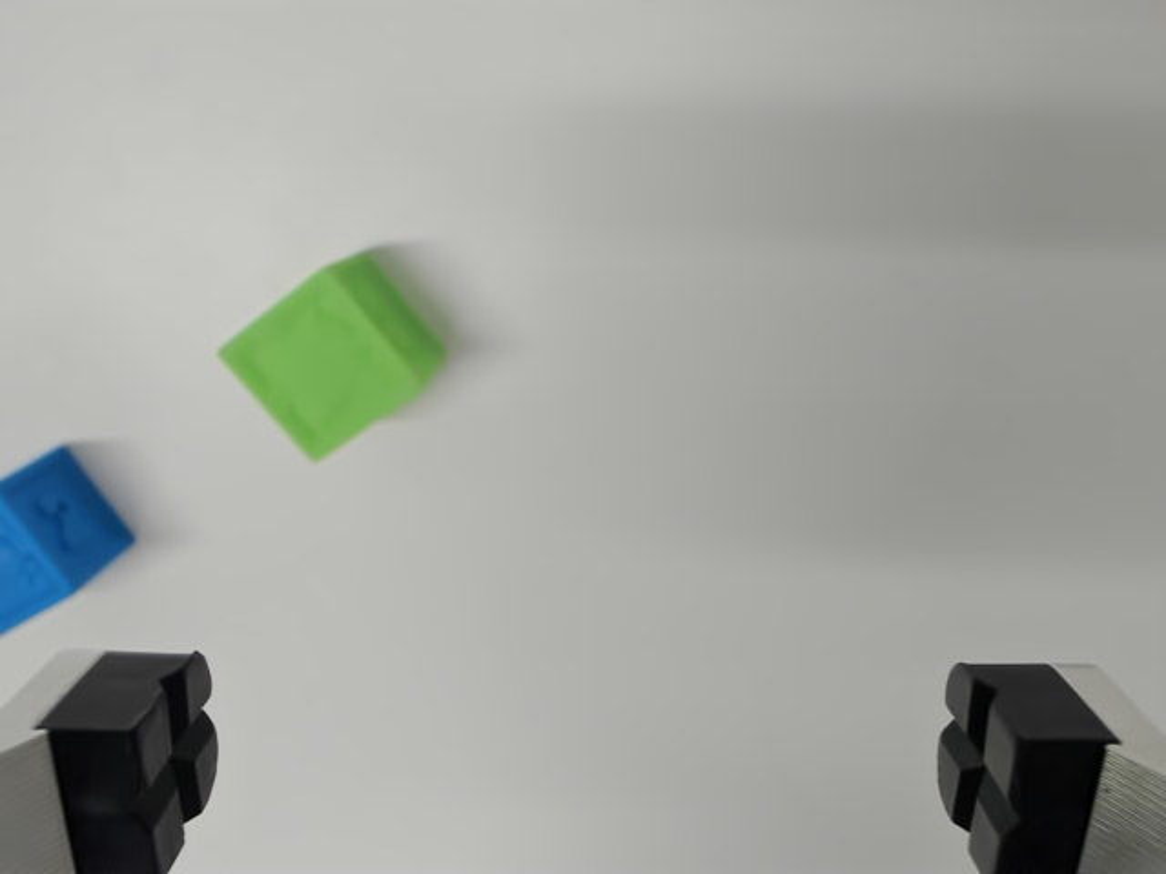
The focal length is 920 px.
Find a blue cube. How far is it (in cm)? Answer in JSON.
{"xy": [62, 532], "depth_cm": 38.3}
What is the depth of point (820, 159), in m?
0.369
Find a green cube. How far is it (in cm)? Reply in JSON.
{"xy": [341, 354], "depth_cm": 34.4}
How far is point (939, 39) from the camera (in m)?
0.356
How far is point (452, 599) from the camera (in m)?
0.427
